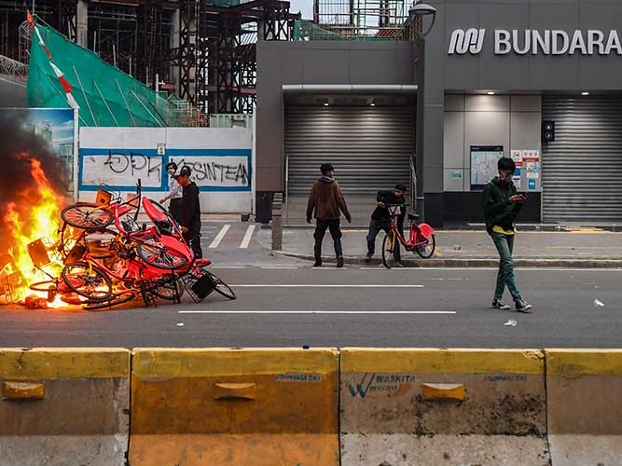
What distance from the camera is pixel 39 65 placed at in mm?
28543

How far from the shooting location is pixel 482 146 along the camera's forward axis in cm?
2514

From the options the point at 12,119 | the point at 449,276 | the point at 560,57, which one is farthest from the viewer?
the point at 560,57

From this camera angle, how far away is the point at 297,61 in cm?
2470

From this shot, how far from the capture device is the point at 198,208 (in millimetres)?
14411

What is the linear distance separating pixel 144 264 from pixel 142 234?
389 millimetres

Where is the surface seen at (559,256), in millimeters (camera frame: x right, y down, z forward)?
(4823, 460, 17091)

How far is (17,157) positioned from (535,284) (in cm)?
793

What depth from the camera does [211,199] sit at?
2834cm

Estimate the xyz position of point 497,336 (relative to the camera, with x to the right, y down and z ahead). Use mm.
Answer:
(1975, 1101, 9340)

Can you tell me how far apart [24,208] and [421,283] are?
240 inches

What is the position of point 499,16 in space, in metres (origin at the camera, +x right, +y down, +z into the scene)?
(5.05, -5.81, 23.62)

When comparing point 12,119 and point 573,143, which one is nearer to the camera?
point 12,119

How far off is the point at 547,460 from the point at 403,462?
33.9 inches

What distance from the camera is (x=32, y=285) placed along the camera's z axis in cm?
1078

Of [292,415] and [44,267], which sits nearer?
[292,415]

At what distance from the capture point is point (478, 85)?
23.7 m

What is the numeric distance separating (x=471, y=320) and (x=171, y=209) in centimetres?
799

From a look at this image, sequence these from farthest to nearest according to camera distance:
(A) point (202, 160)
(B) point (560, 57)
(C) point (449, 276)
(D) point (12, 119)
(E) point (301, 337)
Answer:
1. (A) point (202, 160)
2. (B) point (560, 57)
3. (C) point (449, 276)
4. (D) point (12, 119)
5. (E) point (301, 337)

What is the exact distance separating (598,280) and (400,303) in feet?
14.3

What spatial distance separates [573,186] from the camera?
25.7 metres

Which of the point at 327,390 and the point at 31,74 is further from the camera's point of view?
the point at 31,74

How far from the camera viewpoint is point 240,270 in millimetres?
15727
